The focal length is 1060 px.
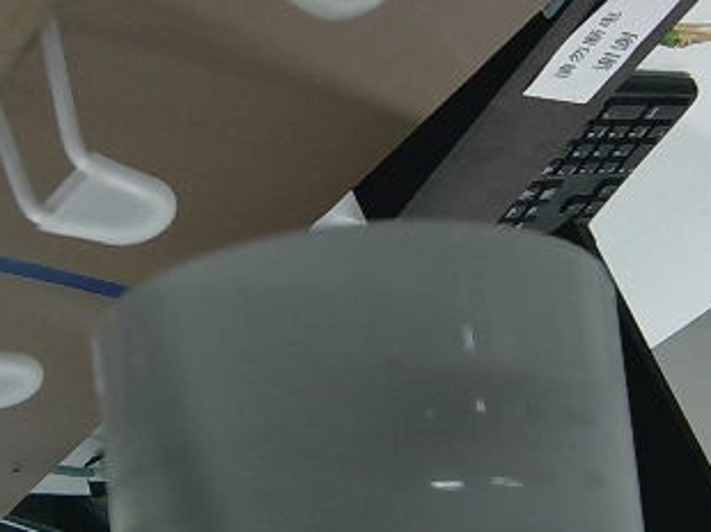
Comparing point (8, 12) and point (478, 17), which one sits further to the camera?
point (478, 17)

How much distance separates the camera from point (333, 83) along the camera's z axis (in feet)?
1.450

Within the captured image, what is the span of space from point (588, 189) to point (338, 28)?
40.0 centimetres

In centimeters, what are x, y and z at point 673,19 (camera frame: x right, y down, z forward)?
(16.5, -12.9, 55.6)

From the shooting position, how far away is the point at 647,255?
0.938 m

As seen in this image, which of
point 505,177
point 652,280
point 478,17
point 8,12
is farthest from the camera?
point 652,280

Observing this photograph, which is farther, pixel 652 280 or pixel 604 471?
pixel 652 280

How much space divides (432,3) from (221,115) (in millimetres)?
97

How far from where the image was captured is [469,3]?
1.413ft

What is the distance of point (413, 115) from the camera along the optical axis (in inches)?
18.90

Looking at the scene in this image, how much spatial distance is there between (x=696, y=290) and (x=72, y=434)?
2.156 ft

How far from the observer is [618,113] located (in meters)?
0.699

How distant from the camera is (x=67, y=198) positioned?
196 millimetres

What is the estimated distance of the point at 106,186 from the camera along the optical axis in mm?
195

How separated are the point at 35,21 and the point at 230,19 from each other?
0.263m

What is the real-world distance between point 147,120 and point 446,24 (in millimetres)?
129

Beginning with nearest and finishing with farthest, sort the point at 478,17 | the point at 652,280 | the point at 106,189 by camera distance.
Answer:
the point at 106,189, the point at 478,17, the point at 652,280

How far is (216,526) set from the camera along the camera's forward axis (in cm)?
23.4

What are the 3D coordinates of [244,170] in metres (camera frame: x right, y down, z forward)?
(-0.050, -0.042, 0.469)

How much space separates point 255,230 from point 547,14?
7.07 inches

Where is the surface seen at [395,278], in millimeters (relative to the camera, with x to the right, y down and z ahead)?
(9, 3, 228)

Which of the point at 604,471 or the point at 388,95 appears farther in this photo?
the point at 388,95

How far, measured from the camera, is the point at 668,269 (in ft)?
3.207
